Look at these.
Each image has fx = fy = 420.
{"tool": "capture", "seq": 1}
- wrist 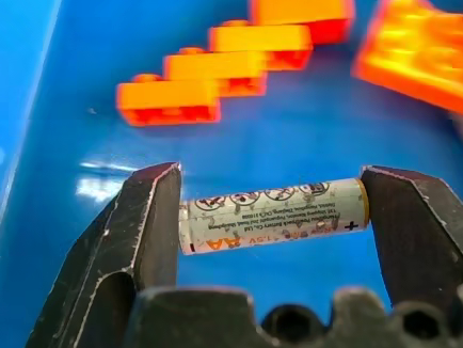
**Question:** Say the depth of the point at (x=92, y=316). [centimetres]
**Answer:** 6.1 cm

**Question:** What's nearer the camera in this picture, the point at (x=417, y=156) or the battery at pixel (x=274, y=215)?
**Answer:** the battery at pixel (x=274, y=215)

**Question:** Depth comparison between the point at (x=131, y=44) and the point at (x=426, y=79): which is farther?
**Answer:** the point at (x=131, y=44)

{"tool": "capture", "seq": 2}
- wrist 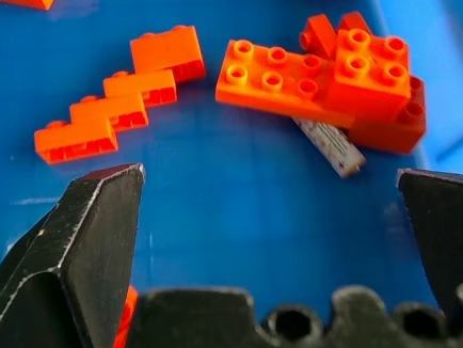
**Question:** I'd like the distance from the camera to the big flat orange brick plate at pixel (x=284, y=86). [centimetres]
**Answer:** 17.9 cm

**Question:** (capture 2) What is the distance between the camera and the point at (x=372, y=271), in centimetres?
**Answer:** 16.7 cm

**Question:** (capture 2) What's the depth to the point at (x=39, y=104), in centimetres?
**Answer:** 19.0 cm

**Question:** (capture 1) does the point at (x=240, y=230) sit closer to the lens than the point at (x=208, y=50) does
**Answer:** yep

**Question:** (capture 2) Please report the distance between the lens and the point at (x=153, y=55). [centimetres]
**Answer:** 18.8 cm

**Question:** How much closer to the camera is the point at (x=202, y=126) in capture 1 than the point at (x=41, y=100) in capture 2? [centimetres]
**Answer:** 4.3 cm

